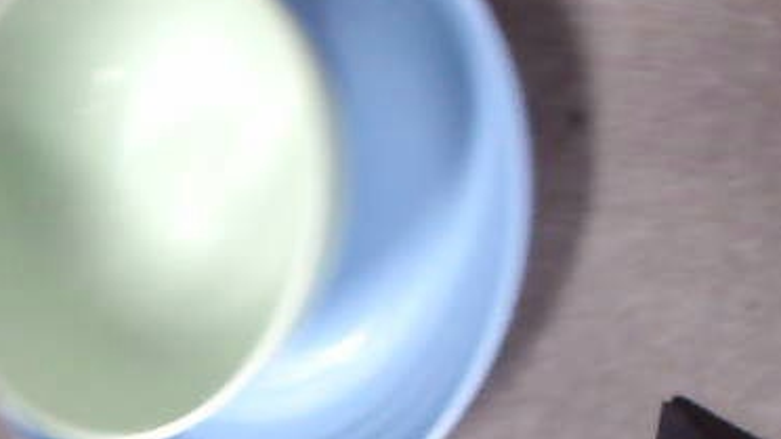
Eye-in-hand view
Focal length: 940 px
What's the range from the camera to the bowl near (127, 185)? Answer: 31.2cm
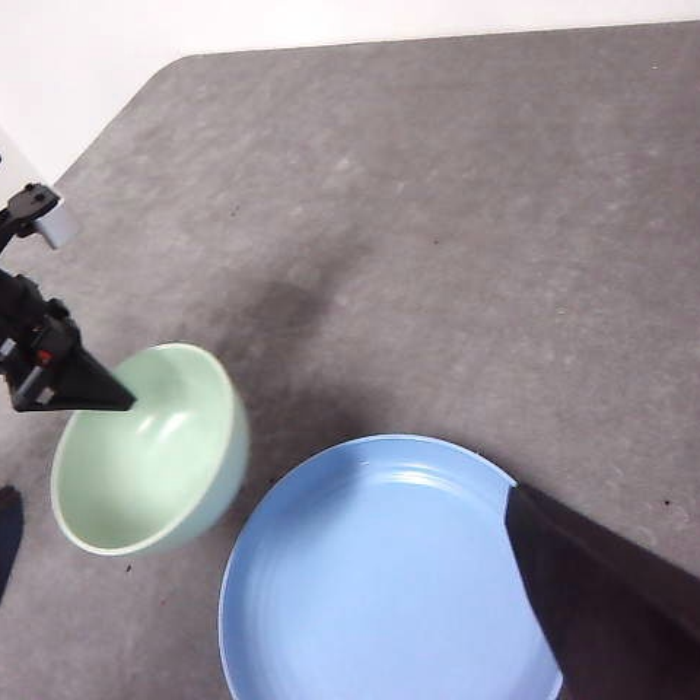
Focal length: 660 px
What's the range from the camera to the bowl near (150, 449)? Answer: 44.9cm
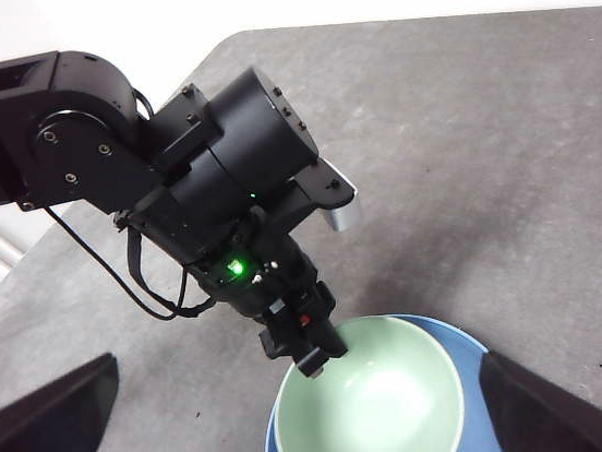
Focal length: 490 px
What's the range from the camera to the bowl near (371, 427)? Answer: 39.0cm
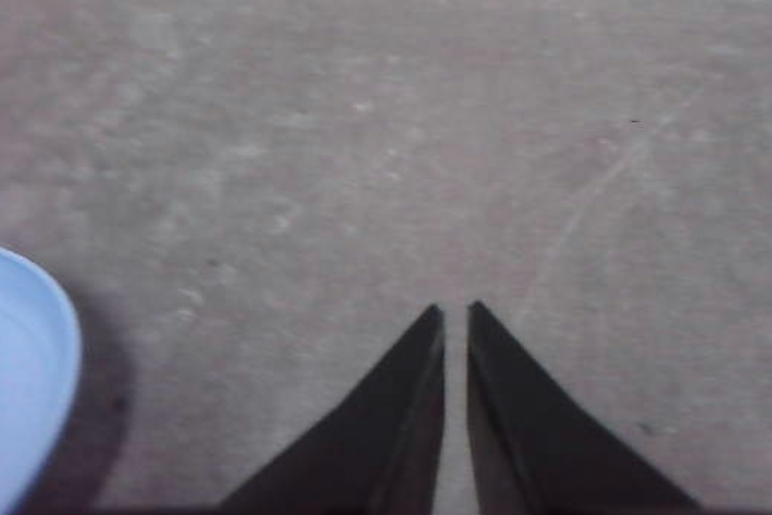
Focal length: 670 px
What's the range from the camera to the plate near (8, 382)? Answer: 25.7cm
